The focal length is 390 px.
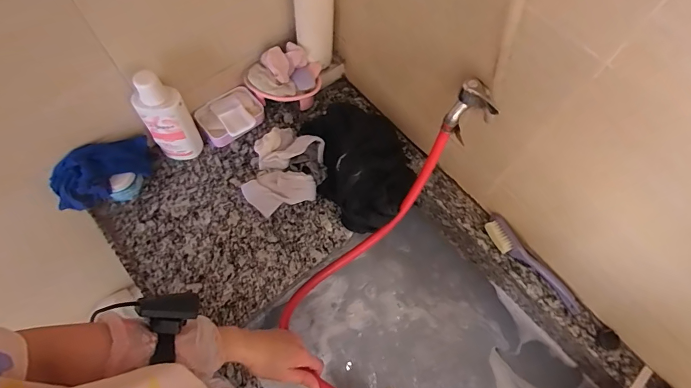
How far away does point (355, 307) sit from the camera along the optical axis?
853 mm

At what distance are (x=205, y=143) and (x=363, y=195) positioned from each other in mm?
353

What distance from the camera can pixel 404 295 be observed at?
86.9 centimetres

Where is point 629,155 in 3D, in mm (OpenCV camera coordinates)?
(354, -48, 490)

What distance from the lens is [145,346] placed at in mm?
461

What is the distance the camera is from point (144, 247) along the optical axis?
725mm

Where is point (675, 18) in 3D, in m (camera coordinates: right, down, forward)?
(0.310, -0.165, 0.371)

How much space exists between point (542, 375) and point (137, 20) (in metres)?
1.01

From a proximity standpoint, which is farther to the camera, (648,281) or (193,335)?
(648,281)

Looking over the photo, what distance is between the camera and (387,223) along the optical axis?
75.7 centimetres

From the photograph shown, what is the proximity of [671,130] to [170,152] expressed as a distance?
0.79 metres

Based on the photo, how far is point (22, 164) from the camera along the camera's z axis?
630 millimetres

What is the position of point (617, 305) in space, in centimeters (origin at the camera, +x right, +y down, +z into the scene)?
(47.3, 19.4, 68.6)

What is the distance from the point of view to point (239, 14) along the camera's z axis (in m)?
0.71

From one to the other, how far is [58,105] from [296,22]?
44.5 centimetres

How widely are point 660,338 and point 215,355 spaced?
701 millimetres

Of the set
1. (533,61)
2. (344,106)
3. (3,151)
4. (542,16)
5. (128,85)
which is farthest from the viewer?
(344,106)

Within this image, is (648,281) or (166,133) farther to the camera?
(166,133)

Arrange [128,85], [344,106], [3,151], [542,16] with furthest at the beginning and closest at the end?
[344,106], [128,85], [3,151], [542,16]

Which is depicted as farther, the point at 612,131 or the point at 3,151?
the point at 3,151

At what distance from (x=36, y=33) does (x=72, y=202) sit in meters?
0.30

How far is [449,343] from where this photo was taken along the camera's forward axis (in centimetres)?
82.4

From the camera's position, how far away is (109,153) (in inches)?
26.99
